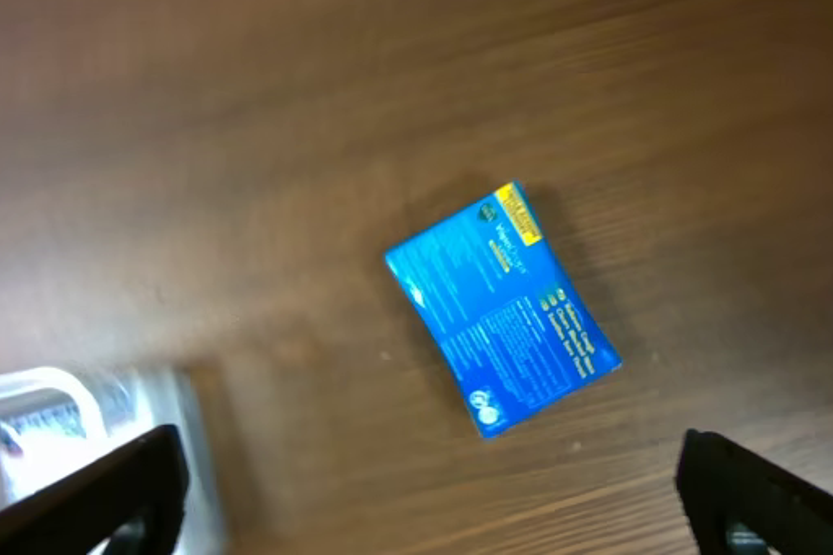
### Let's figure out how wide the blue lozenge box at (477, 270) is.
Just about 74 millimeters.

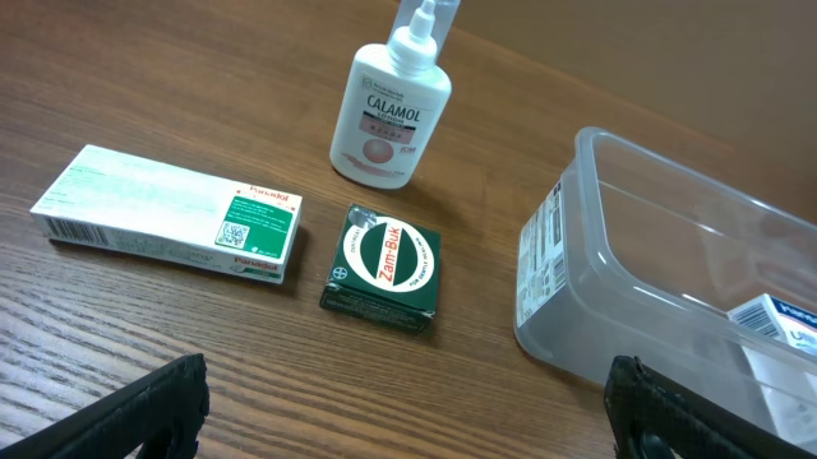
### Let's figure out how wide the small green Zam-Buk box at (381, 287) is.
Just about 60 millimeters.

